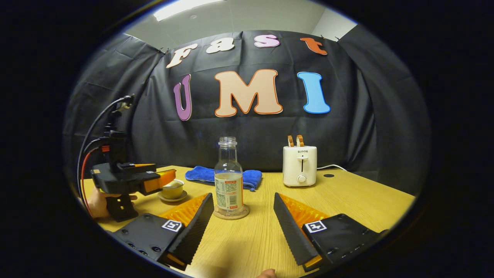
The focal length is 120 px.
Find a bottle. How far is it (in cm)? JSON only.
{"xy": [229, 174], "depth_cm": 25.7}
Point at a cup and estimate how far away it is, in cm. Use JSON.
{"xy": [172, 189], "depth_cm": 27.8}
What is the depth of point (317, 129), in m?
0.633
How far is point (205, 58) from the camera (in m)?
0.731
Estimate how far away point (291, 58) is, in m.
0.640
